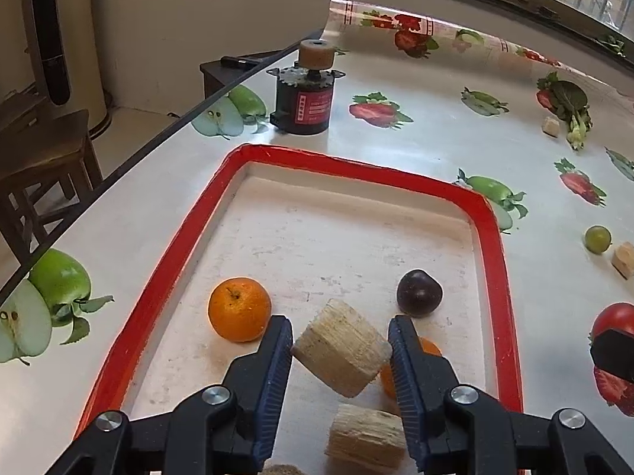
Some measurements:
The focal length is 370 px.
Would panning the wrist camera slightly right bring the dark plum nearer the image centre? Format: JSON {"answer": "yes"}
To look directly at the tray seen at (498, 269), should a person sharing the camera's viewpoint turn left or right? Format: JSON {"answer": "right"}
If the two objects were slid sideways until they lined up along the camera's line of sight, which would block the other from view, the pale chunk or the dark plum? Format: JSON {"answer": "the pale chunk"}
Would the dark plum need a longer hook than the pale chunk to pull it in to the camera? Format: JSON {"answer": "yes"}
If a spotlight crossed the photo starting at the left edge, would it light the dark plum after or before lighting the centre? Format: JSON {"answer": "after"}
